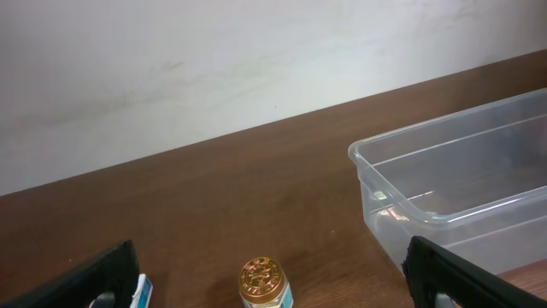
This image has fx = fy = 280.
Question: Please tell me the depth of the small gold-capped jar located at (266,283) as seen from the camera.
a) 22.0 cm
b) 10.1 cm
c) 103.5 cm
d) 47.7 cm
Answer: a

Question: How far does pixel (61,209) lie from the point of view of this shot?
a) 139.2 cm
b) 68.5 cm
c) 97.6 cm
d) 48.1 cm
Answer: d

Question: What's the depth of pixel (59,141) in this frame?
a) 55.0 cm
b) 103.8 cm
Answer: a

